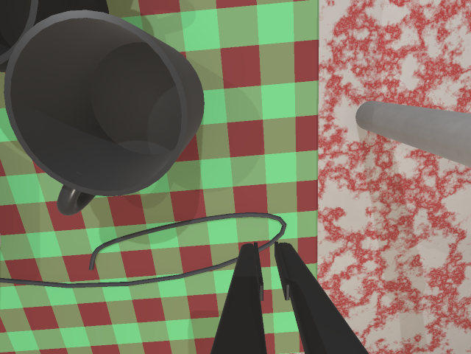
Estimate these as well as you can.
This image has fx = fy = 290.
left/right distance from the fingertips to the mug @ (x=100, y=105)
a) left: 112mm
b) right: 112mm
a
Please state the horizontal and vertical adjustment that aligns the gripper's axis with pixel (x=98, y=194).
a) right: 83mm, up: 4mm
b) left: 83mm, up: 4mm
b
What's the distance from the claw tips to pixel (x=171, y=79)?
a) 154mm
b) 1488mm
c) 327mm
d) 698mm
a
What is the two-direction offset between the gripper axis and pixel (x=94, y=161)?
a) right: 100mm, up: 13mm
b) left: 100mm, up: 13mm
b
By how much should the gripper move forward to bring its tips level with the mug @ (x=100, y=105)?
a) 247mm
b) 128mm
b
Homework: given the wrist camera view, must the robot's hand move up or down to point directly at the mug @ (x=100, y=105)?
a) down
b) up
b
